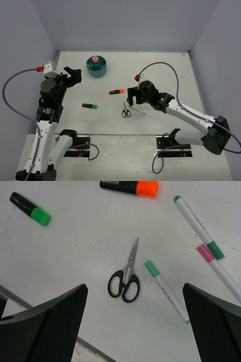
the scissors at (125, 277) side relative to gripper (left/right): left
camera depth of the scissors at (125, 277) (inches): 11.6
